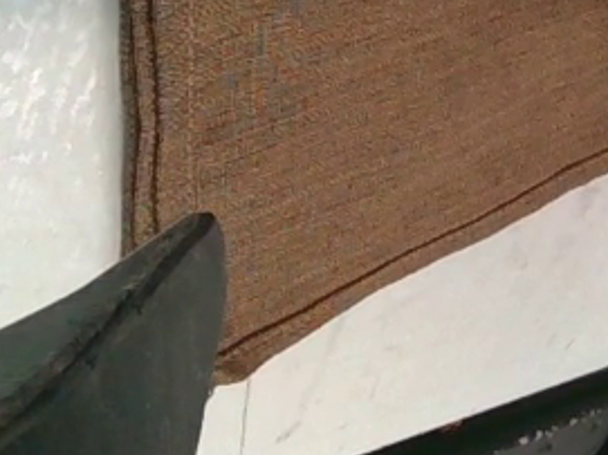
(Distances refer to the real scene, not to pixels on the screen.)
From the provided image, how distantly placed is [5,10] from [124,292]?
0.222 feet

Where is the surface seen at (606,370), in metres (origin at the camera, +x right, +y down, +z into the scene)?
(0.159, 0.075, 0.496)

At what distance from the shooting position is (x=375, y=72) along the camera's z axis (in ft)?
0.728

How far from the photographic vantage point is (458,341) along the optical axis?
34.7 cm

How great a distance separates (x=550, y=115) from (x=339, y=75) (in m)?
0.093

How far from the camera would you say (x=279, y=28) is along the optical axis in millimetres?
195

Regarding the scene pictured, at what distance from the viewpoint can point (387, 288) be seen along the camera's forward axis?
0.292m

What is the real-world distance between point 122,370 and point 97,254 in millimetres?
108

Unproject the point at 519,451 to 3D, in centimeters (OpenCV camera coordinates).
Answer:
(10.1, 10.4, 44.9)

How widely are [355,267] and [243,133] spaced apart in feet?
0.232

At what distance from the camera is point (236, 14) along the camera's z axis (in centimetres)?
18.7

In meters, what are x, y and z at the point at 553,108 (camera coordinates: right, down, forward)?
(0.075, -0.036, 0.280)

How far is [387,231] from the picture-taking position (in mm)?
264

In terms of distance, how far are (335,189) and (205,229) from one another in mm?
98

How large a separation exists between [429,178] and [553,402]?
0.239 metres

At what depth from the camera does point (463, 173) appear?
270 millimetres

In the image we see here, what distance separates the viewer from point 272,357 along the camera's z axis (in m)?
0.262

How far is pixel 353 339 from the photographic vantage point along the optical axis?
29.7cm
